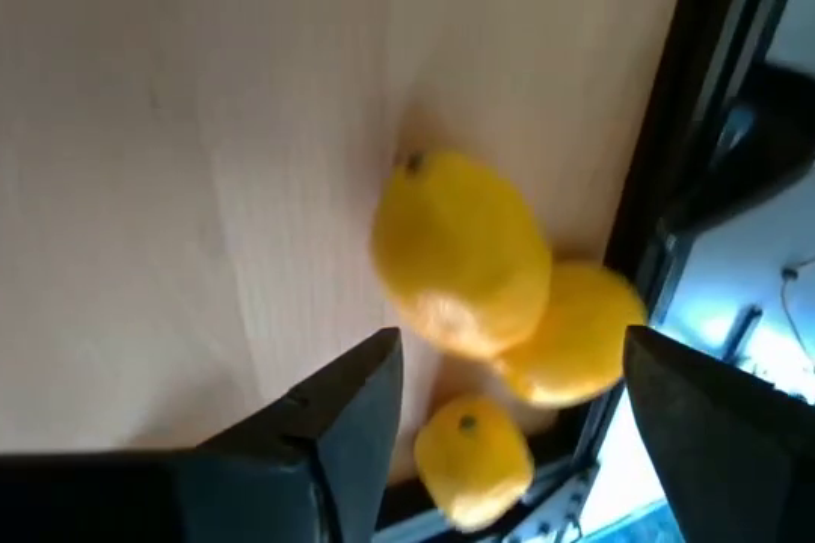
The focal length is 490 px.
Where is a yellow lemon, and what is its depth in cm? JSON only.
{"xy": [560, 368], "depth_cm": 16.9}
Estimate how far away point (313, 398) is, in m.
0.07
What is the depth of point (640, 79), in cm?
16.7
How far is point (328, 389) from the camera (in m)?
0.07
